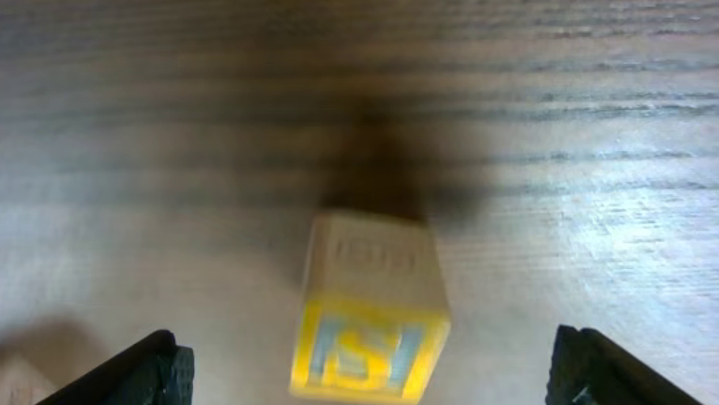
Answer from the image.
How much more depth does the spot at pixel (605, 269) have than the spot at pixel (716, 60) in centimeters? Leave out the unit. 3.1
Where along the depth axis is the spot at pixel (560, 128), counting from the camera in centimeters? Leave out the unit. 10.0
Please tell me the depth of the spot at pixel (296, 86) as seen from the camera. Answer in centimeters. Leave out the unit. 9.3
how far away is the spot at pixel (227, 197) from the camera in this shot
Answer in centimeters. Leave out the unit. 10.8
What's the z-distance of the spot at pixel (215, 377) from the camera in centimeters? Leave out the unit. 14.7
